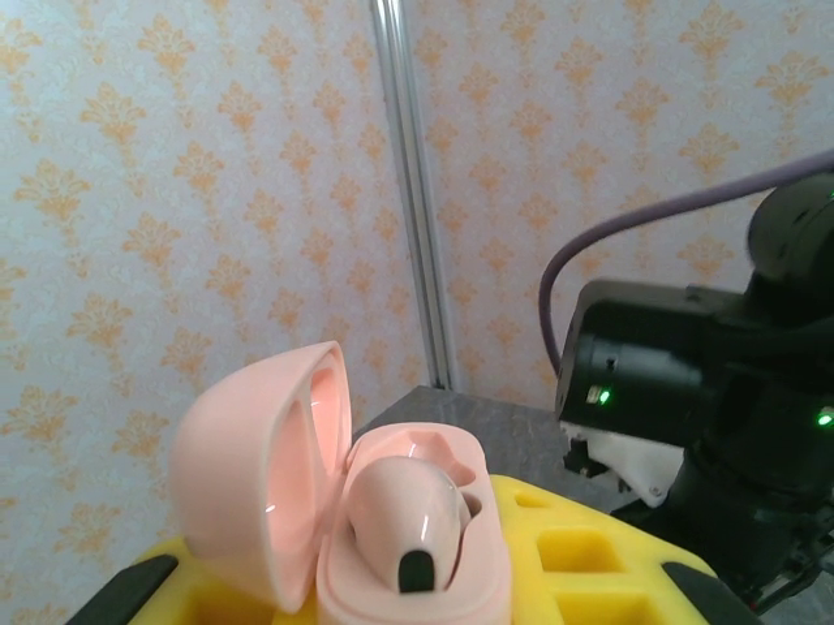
Width-wise, the seated earbud at (405, 521) comes in at 0.015m.
By my estimate, the seated earbud at (405, 521) is 0.057m from the camera.
Straight-line distance, the seated earbud at (405, 521) to the open pink case at (261, 483): 0.017m.
From the lens, the open pink case at (261, 483) is about 0.053m away.
